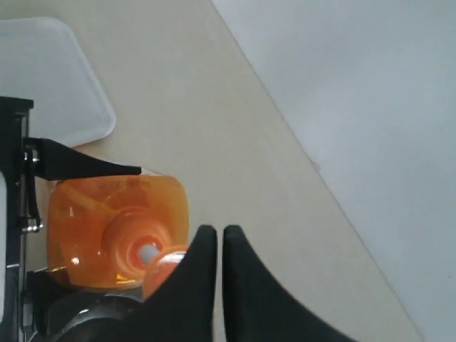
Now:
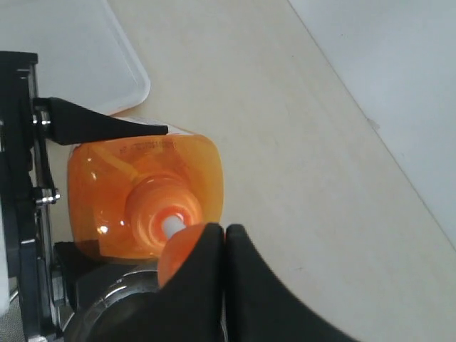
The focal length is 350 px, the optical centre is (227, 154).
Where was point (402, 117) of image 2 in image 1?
[339, 160]
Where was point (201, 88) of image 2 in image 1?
[163, 126]
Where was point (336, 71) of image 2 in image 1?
[284, 117]
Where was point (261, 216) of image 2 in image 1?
hidden
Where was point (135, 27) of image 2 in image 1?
[103, 67]
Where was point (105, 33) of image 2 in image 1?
[75, 71]
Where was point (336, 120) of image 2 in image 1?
[284, 160]
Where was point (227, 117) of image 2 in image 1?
[186, 154]
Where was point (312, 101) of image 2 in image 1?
[263, 142]
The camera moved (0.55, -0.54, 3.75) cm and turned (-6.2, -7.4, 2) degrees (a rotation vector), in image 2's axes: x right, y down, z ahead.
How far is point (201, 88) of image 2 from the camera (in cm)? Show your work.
In image 1: (163, 126)
Lens distortion: small
Corrected for the turn = (163, 126) rotated by (6.2, 7.4, -2) degrees = (207, 90)
Parallax in x = 207 - 201 = 6 px, too small to triangulate
Estimated depth ~ 43.5 cm
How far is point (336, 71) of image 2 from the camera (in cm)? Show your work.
In image 1: (284, 117)
Lens distortion: small
Corrected for the turn = (284, 117) rotated by (6.2, 7.4, -2) degrees = (331, 73)
Parallax in x = 331 - 336 = -5 px, too small to triangulate
Estimated depth ~ 50.6 cm
